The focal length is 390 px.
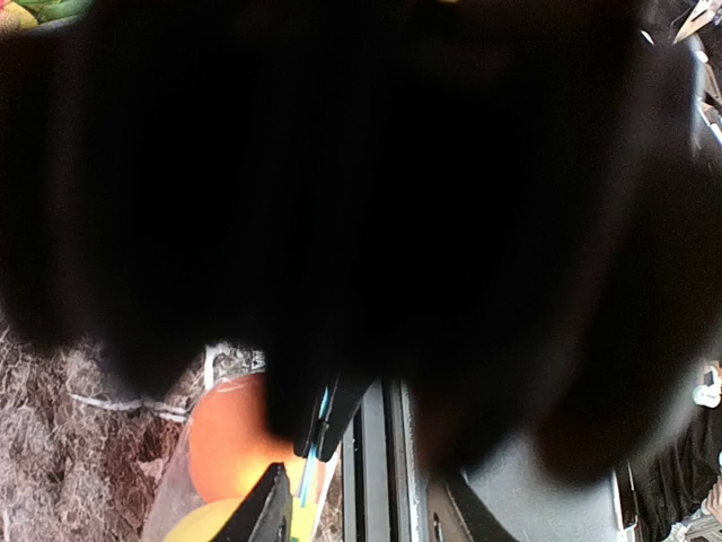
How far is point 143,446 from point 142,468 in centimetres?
1.3

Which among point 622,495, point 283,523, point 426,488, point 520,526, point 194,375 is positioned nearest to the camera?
point 283,523

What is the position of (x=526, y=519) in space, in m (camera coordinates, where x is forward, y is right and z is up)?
(0.304, 0.174, -0.246)

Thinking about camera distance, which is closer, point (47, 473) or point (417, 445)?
point (47, 473)

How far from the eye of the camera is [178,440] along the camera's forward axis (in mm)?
183

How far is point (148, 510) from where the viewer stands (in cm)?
16.4

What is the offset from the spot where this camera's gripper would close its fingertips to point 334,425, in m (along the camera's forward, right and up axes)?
(0.008, -0.007, 0.012)

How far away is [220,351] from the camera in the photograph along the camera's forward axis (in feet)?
0.794

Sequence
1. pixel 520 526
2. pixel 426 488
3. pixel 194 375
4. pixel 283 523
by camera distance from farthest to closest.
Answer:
pixel 520 526 > pixel 426 488 > pixel 194 375 > pixel 283 523

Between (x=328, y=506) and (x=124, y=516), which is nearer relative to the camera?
(x=124, y=516)

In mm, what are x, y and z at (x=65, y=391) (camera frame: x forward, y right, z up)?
(170, -161, -67)

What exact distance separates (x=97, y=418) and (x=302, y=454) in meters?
0.149

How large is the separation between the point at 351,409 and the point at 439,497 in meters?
0.033

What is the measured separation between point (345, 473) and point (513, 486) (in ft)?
0.632

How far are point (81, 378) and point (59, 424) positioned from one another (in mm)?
31

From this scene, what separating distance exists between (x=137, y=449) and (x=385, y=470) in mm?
173

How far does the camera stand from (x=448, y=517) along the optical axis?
70 mm

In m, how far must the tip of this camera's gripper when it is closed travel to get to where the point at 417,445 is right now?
0.214

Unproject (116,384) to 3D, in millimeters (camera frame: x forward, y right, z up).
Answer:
(192, -137, -65)

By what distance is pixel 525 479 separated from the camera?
331 mm

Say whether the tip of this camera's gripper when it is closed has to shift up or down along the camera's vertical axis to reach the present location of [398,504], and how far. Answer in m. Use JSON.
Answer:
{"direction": "down", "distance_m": 0.117}

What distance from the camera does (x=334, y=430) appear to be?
101 millimetres

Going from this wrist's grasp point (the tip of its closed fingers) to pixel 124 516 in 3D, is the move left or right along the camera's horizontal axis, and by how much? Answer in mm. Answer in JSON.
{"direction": "left", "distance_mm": 125}

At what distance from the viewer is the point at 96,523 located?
0.144m

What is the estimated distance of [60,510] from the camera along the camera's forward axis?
135 mm

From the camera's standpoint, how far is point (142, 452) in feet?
0.592

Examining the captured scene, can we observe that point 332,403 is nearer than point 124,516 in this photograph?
Yes
